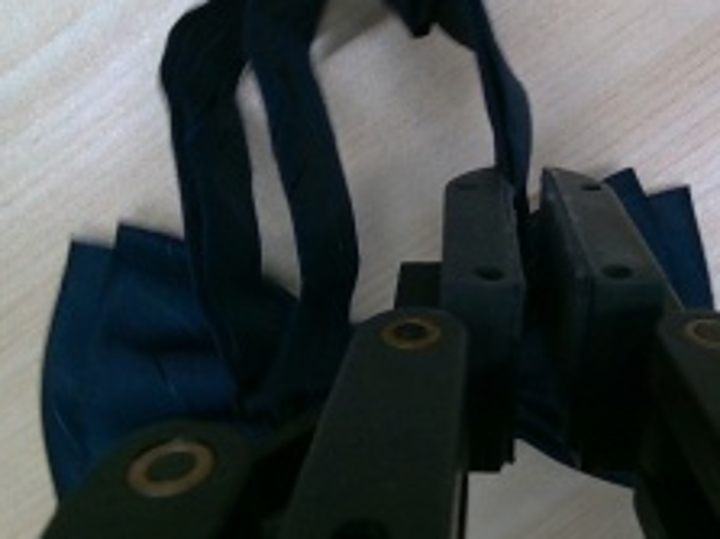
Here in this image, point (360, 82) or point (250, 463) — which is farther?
point (360, 82)

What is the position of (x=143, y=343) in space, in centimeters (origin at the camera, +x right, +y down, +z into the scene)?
(-3.5, 1.2, 12.3)

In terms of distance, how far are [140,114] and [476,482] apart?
9.3cm

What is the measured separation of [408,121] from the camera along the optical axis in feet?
0.42

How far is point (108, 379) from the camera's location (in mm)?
123

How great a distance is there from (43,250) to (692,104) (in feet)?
0.40

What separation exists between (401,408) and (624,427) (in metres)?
0.03

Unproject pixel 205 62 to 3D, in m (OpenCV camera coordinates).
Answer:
(-0.025, -0.035, 0.121)

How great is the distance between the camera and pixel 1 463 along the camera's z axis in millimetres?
149

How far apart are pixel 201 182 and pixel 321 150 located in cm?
2.1

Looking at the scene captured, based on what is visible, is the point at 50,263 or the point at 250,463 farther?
the point at 50,263

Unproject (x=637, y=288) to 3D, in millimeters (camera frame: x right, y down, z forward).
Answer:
(32, 2, 77)

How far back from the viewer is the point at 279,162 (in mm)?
116

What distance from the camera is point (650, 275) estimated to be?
3.09 inches

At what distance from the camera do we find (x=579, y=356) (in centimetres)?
8.1

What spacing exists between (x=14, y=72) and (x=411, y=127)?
7.4 cm

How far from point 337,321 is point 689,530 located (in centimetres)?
6.6

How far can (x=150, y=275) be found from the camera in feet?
0.40

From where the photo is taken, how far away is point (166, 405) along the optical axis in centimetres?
12.2

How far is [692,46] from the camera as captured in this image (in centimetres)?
11.7

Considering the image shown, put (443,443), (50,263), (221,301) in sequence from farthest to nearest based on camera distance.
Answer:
(50,263) > (221,301) > (443,443)

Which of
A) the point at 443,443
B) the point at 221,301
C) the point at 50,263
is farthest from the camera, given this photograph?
the point at 50,263

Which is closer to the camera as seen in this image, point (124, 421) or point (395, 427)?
point (395, 427)
